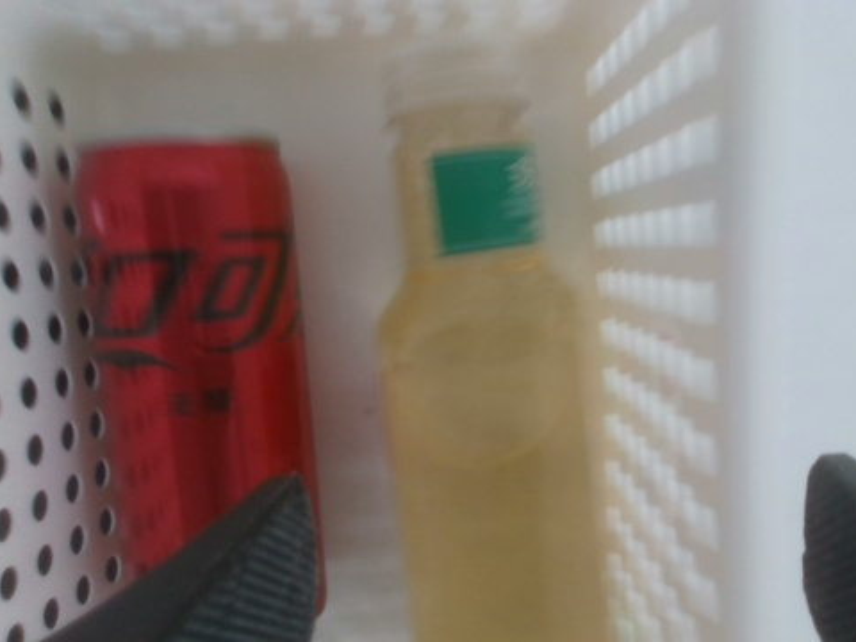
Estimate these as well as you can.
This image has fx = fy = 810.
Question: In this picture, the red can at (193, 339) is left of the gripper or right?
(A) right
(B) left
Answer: (B)

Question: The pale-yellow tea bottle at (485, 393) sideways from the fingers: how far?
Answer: Left 1.8 centimeters.

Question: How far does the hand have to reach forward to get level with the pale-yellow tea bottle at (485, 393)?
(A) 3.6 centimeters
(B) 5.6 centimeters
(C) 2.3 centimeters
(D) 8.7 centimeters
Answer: (D)

